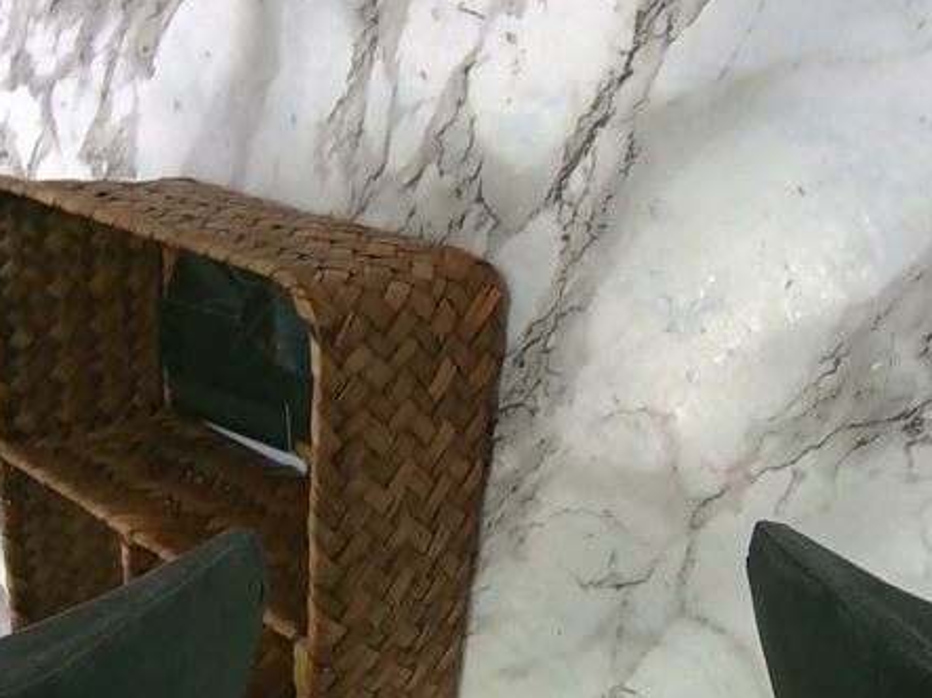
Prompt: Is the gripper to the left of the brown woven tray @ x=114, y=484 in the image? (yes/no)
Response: no

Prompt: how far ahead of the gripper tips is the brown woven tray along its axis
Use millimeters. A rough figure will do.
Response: 107mm

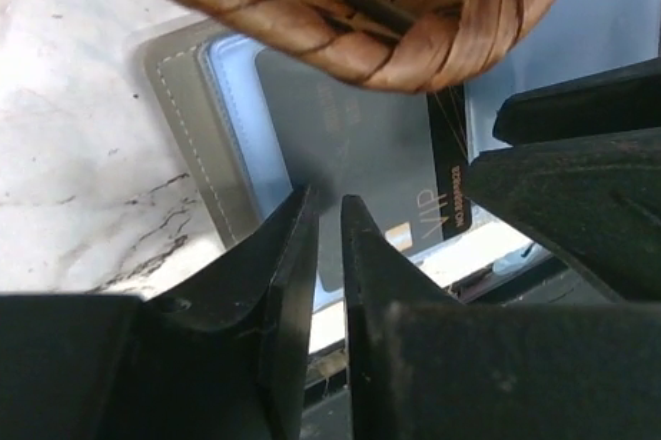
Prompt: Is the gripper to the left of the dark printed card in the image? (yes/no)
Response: yes

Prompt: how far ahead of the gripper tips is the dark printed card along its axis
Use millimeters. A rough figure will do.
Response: 17mm

